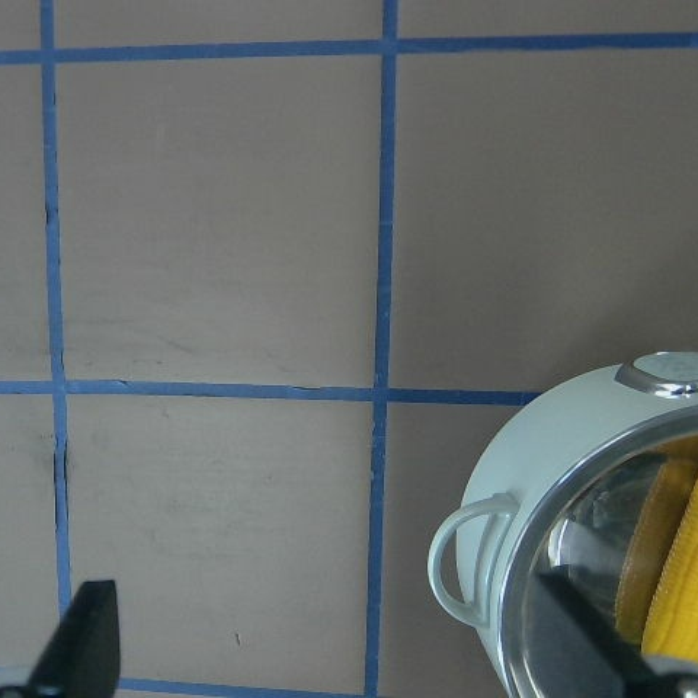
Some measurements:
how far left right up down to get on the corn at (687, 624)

Right 23.2 cm, down 12.5 cm

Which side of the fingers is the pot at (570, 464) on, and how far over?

Right 14.6 cm

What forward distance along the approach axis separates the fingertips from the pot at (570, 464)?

18.7 cm

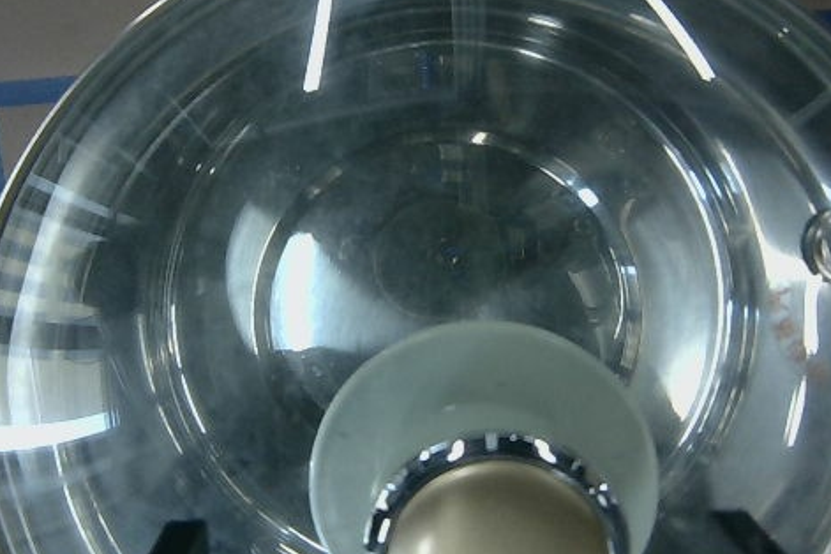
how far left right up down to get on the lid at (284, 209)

Left 4.7 cm, up 5.5 cm

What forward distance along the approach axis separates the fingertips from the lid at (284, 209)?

11.8 cm

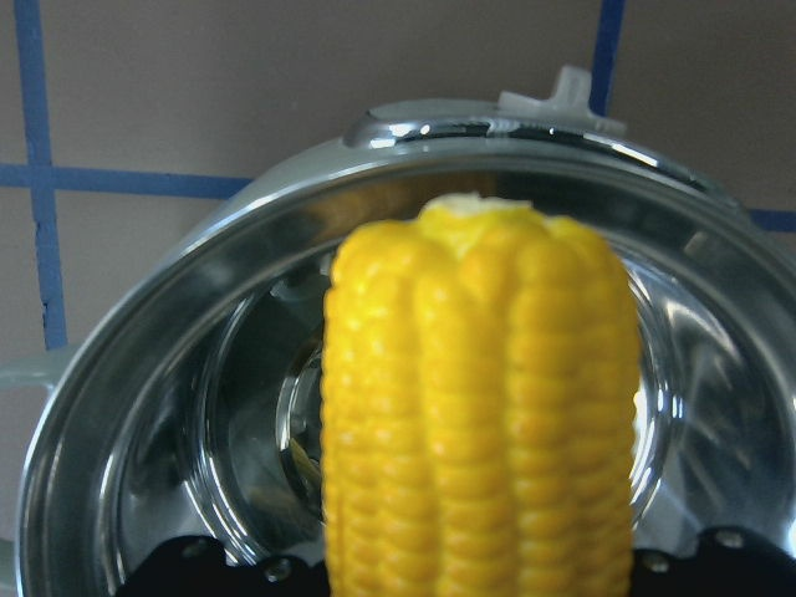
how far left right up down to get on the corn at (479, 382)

Right 0.0 cm, up 5.2 cm

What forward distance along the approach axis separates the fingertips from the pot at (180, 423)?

3.9 cm

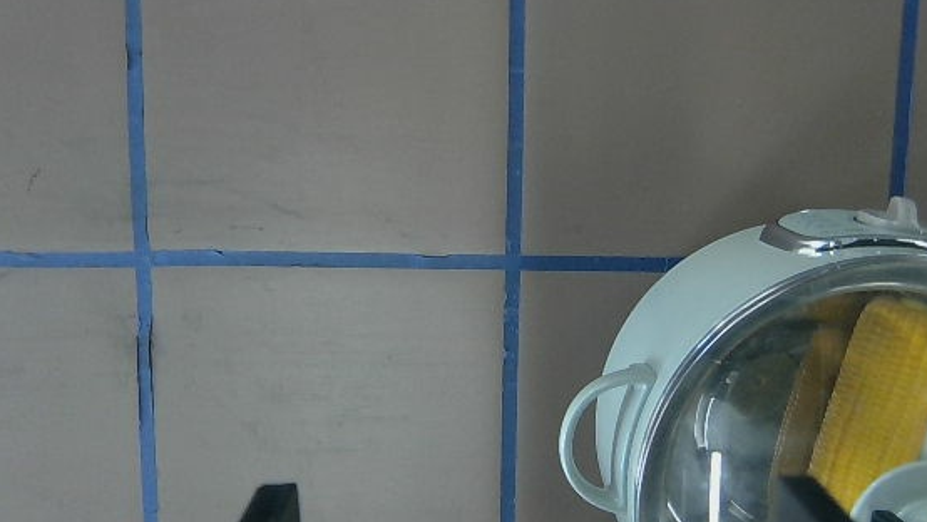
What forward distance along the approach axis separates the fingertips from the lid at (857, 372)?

25.0 cm

